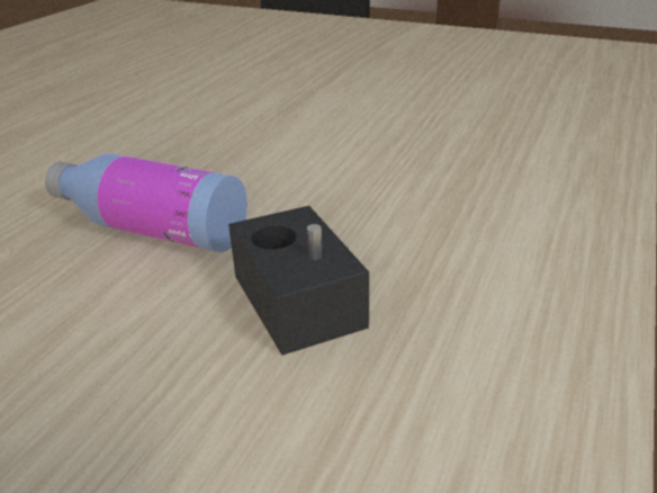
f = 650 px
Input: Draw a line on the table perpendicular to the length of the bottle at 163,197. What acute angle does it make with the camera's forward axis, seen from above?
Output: 24 deg
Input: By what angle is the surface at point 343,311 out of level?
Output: 90 deg
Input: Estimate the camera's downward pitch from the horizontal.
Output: 32 deg
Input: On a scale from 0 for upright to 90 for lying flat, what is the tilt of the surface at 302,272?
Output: 90 deg
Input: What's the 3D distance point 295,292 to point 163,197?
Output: 6.0 inches
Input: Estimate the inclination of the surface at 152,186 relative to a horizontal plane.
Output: 38 deg
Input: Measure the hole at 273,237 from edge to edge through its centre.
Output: 1.2 inches
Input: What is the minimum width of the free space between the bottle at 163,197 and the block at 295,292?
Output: 0.9 inches
